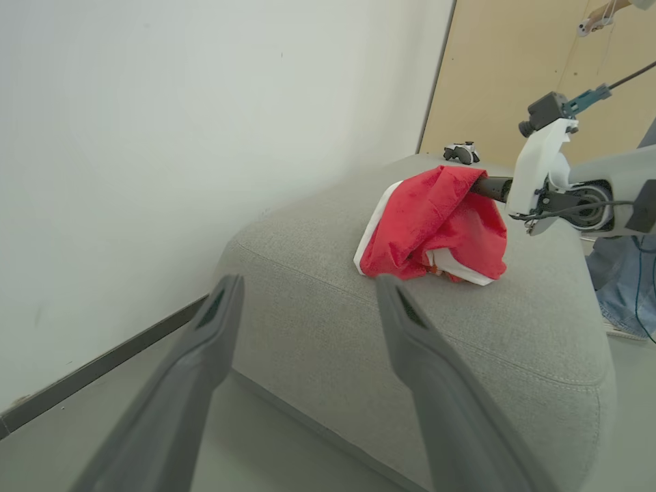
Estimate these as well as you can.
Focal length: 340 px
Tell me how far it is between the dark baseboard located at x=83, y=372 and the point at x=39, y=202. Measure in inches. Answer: About 13.9in, straight-line.
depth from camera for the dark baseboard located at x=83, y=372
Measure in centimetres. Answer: 61.7cm, roughly.
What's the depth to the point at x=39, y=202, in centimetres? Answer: The camera is 47.6cm from the point at x=39, y=202.
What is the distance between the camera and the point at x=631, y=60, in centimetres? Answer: It's roughly 163.9cm from the lens.
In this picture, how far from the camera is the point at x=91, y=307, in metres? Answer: It's 0.599m away.
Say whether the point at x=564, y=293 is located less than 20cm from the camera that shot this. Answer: no
